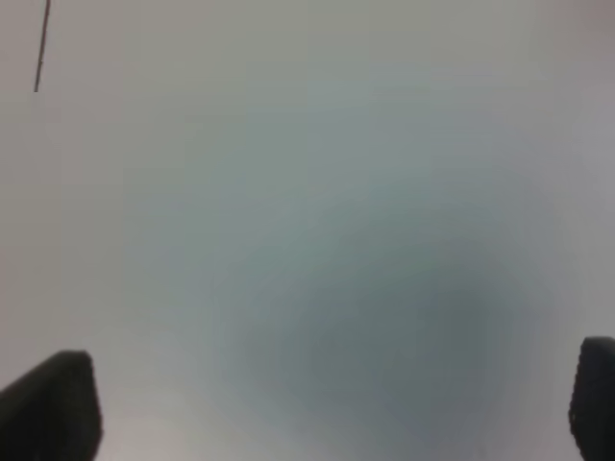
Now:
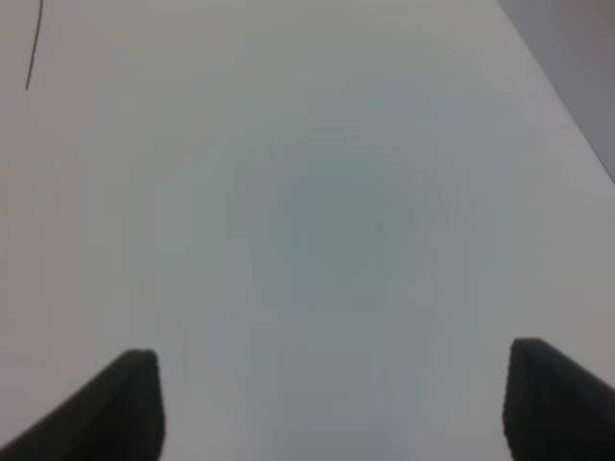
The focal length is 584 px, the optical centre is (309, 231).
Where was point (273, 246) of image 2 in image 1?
[353, 448]
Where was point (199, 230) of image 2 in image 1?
[265, 405]
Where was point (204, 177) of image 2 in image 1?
[282, 311]
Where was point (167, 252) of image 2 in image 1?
[222, 434]
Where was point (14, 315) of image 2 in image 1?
out of view
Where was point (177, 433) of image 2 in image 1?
out of view
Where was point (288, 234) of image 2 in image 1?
[375, 433]
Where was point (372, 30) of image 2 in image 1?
[544, 72]
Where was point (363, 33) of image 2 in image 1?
[531, 76]
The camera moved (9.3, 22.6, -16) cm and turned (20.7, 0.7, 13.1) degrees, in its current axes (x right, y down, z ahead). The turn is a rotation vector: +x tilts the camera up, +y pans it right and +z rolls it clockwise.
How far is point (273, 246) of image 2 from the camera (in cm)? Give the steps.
Match in image 1: (353, 448)
Lens distortion: small
Without the rotation = (353, 448) rotated by (-20.7, -0.7, -13.1) degrees = (443, 717)
Shift in y = 717 − 246 = 471 px
Pixels from centre = 717 − 231 = 486 px
Depth = (focal length × move down − pixels from centre × move ahead) / shift = (584 × 22.6 − 486 × (-16)) / 471 = (13198.4 − (-7776)) / 471 = 20974.4 / 471 = 44.5 cm
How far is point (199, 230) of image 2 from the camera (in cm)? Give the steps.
Match in image 1: (265, 405)
Lens distortion: small
Without the rotation = (265, 405) rotated by (-20.7, -0.7, -13.1) degrees = (325, 682)
Shift in y = 682 − 230 = 452 px
Pixels from centre = 682 − 231 = 451 px
Depth = (focal length × move down − pixels from centre × move ahead) / shift = (584 × 22.6 − 451 × (-16)) / 452 = (13198.4 − (-7216)) / 452 = 20414.4 / 452 = 45.2 cm
